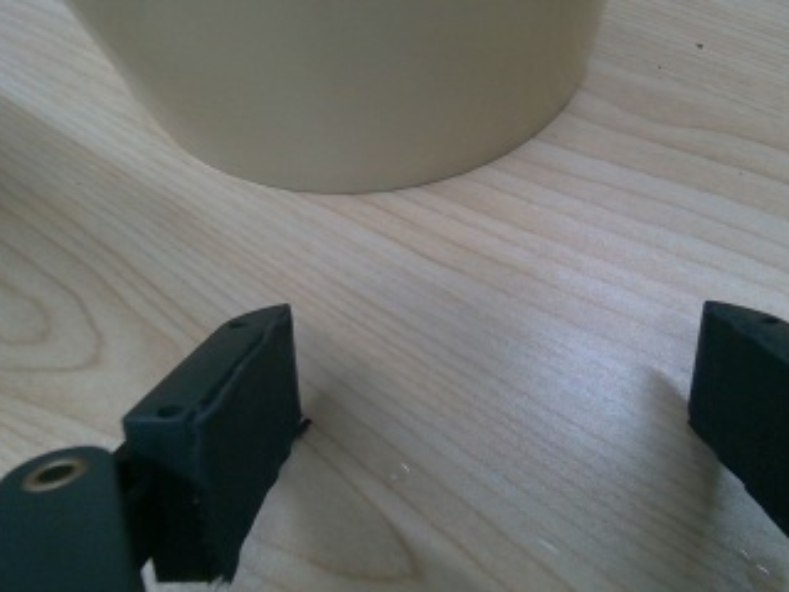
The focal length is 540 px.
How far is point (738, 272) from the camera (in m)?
0.118
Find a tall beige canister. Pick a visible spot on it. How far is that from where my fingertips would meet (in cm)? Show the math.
Where the fingertips would meet: at (490, 326), depth ≈ 11.2 cm
Tall beige canister: at (326, 94), depth ≈ 10.2 cm
Forward = object depth - fingertip depth = 10.2 - 11.2 = -1.0 cm
Right of the fingertips ≈ -3.2 cm
Down from the fingertips ≈ -4.5 cm
Distance = √(forward² + right² + down²) = √((-1.0)² + (-3.2)² + (-4.5)²) = 5.6 cm
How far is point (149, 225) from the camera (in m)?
0.125
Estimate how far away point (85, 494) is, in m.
0.051
